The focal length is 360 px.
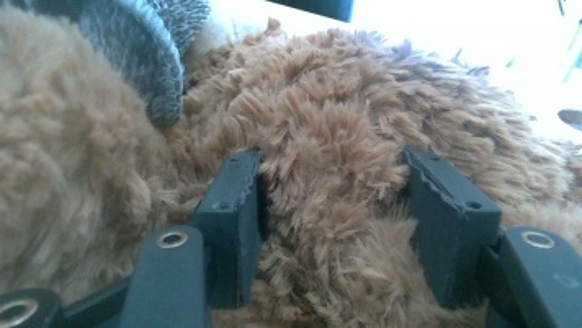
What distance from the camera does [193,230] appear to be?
2.80 inches

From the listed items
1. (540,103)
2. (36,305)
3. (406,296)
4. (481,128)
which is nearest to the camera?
(36,305)

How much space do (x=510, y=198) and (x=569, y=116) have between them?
29.5cm

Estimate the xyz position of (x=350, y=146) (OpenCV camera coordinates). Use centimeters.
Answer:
(1.7, -0.5, 9.8)

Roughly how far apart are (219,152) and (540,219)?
0.308 ft

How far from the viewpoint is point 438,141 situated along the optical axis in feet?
0.341

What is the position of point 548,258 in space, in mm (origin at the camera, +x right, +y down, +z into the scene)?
(46, 17, 61)

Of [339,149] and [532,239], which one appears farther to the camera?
[339,149]

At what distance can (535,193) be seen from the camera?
0.311 ft

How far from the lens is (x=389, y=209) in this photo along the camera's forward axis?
3.63 inches

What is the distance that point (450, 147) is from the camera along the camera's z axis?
0.338ft

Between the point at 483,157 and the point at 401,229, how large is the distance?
0.035m

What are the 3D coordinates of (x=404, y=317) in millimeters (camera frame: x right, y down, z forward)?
(25, 34, 79)

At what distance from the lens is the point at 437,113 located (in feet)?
0.361

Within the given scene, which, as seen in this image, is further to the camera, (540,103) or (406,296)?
(540,103)

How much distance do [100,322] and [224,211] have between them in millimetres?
28

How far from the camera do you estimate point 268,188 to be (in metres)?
0.098

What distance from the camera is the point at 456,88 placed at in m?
0.114

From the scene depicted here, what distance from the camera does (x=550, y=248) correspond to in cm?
6.3

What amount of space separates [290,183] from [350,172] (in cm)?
1.7

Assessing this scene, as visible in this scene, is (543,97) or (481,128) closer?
(481,128)

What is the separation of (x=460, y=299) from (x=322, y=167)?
4.5 cm

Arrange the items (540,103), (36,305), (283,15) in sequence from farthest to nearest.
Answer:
(283,15) > (540,103) > (36,305)
